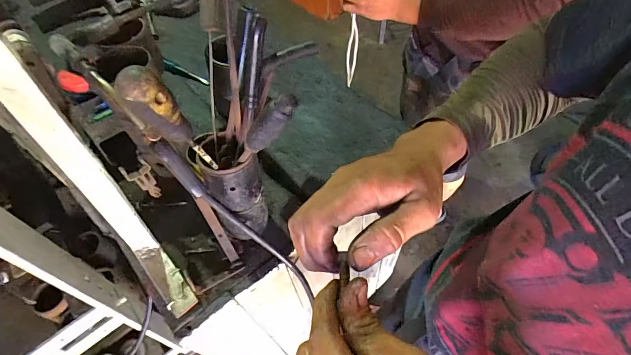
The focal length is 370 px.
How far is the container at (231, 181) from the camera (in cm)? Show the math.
Edge pixels: (206, 133), (262, 234)
True size ≈ 17.4 cm
Size in pixels = √((262 - 206)² + (234 - 133)²) = 115 px
Depth = focal length · true size / size in pixels = 370 · 17.4 / 115 = 56.0 cm
